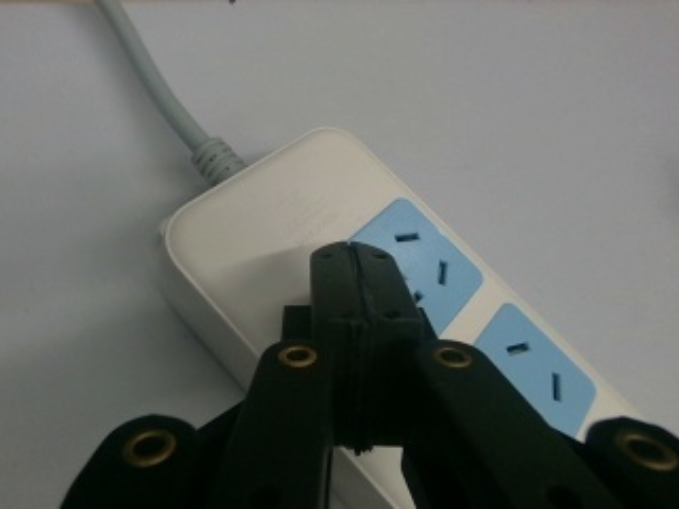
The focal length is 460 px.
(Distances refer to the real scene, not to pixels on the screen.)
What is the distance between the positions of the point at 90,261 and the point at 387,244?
0.272ft

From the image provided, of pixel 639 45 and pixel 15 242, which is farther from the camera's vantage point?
pixel 639 45

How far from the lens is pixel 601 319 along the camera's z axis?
187mm

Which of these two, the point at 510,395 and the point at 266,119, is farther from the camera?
the point at 266,119

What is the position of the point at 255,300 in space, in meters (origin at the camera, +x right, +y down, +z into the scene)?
(-0.020, 0.011, 0.107)

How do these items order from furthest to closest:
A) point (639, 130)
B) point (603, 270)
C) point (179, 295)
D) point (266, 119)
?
point (639, 130) → point (603, 270) → point (266, 119) → point (179, 295)

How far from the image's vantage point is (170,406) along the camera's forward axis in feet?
0.381

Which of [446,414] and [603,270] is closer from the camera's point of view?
[446,414]

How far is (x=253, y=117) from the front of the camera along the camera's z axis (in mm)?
169

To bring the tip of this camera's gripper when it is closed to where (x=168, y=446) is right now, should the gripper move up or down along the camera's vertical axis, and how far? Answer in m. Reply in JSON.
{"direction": "down", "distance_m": 0.016}

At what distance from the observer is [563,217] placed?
20.7 centimetres

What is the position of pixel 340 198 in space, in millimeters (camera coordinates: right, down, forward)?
(0, -16, 128)

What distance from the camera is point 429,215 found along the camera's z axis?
0.137 m

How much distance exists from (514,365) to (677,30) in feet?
1.149

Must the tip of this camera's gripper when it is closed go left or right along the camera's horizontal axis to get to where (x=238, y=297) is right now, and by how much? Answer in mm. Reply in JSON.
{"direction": "left", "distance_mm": 25}

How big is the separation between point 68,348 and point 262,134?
96mm

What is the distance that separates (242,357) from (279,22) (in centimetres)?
15.4

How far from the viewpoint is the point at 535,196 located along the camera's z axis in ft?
0.677

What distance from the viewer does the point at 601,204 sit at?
8.69 inches

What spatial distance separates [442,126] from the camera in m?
0.205

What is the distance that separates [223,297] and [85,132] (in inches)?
3.21

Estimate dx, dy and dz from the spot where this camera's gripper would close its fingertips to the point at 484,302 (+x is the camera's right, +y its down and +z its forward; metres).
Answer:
(0.039, 0.006, 0.016)

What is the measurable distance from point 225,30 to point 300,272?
0.125 metres

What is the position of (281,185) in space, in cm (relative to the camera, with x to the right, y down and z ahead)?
(-1.6, -1.9, 12.3)

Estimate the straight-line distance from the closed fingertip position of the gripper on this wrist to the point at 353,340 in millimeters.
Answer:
37

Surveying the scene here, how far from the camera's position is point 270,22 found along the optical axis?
196 mm

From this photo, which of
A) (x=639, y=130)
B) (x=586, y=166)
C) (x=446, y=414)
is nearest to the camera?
(x=446, y=414)
